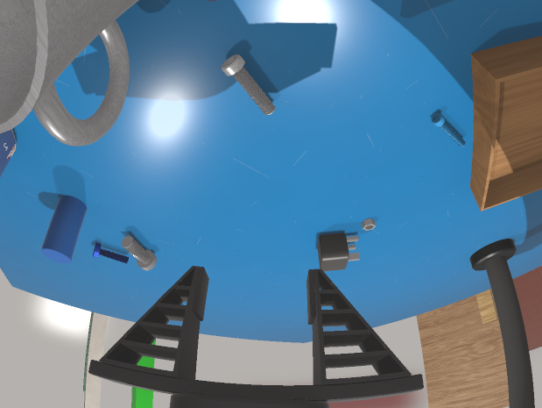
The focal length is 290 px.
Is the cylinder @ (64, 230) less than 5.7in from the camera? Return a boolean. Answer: False
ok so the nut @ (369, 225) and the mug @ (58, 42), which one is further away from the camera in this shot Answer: nut
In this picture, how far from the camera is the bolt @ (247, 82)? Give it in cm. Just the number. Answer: 14.8
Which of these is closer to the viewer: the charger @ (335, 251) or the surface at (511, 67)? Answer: surface at (511, 67)
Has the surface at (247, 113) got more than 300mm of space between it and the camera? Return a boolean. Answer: False
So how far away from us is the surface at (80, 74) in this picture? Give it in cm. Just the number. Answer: 13.9
